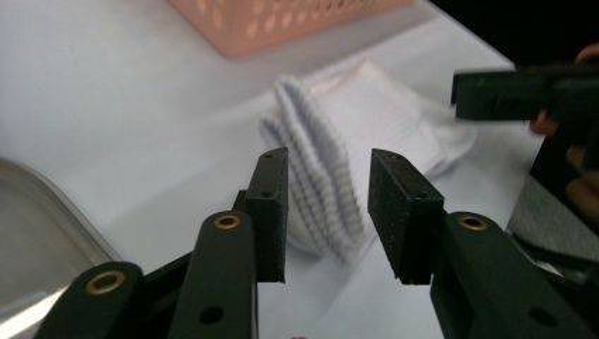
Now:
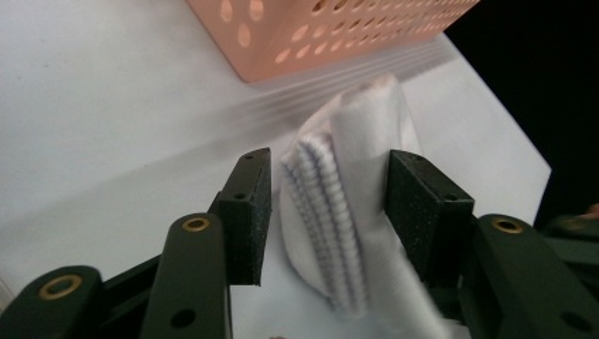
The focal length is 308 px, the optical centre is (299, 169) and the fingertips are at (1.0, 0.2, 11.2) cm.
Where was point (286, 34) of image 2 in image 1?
[246, 8]
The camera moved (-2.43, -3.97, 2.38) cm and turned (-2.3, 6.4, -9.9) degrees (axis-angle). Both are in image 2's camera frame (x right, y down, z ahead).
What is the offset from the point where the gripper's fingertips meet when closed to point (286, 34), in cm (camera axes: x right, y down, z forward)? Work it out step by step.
Same point in image 1: (246, 8)
Lens distortion: small
Corrected for the turn = (246, 8) rotated by (2.3, -6.4, 9.9) degrees = (239, -22)
Shift in y = -22 - 34 = -56 px
Pixels from centre = -22 - 169 = -191 px
Depth = (focal length * move down - pixels from centre * move ahead) / shift = (308 * (-3.97) - (-191) * 2.38) / (-56) = (-1222.76 - (-454.58)) / (-56) = -768.18 / (-56) = 13.7 cm
Right of the camera = (x - centre x) * depth / focal length = (286 - 299) * 13.7 / 308 = -0.6 cm
Down from the camera = (y - centre y) * depth / focal length = (34 - 169) * 13.7 / 308 = -6.0 cm
Offset = (right, down, depth) - fingertips = (-0.6, -6.0, 13.7) - (1.0, 0.2, 11.2) = (-1.6, -6.2, 2.5) cm
Between the fingers? no
